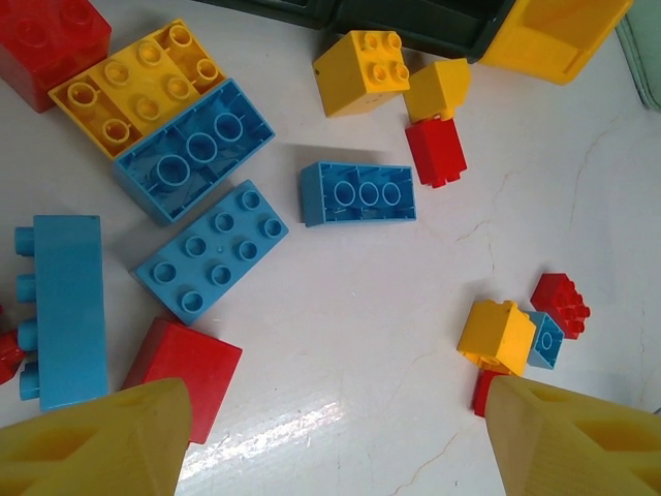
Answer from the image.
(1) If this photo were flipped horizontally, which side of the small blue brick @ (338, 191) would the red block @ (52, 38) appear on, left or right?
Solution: Right.
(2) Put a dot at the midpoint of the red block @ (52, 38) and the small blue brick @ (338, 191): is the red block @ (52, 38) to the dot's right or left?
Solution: Left.
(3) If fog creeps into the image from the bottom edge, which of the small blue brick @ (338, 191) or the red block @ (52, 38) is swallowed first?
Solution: The small blue brick.
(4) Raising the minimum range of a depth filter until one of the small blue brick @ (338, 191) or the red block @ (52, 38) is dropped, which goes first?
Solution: The red block.
